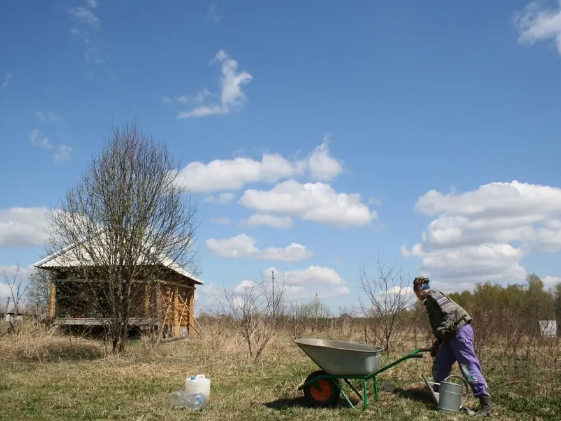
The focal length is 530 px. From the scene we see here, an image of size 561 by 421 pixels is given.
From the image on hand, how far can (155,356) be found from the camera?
12974mm

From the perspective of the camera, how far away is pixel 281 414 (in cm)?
636

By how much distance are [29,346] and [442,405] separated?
35.1 feet

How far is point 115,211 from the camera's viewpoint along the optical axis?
43.7 feet

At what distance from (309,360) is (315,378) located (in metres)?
5.66

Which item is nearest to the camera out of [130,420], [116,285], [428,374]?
[130,420]

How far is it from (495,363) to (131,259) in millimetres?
8635

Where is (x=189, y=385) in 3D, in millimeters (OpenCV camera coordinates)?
(-1241, 2392, 7240)

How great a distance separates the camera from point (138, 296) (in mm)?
13835

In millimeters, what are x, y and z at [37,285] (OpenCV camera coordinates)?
(-10670, 3296, 23350)

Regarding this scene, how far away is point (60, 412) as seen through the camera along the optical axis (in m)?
6.76

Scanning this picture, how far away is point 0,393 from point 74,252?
5.77 metres

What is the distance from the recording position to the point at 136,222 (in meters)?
13.5

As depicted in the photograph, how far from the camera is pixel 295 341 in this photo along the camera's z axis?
6.47m

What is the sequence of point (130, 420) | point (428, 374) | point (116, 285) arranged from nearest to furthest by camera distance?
point (130, 420)
point (428, 374)
point (116, 285)

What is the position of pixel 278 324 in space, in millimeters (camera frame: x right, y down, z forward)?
(-55, 3895, 17997)

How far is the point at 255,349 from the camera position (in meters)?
12.5

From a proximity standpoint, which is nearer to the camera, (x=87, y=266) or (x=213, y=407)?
(x=213, y=407)

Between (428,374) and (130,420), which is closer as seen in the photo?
(130,420)

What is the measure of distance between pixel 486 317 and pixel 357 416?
5.37 m

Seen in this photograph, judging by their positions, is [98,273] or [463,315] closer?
[463,315]

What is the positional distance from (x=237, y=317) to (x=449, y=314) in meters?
7.82

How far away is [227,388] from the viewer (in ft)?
27.7
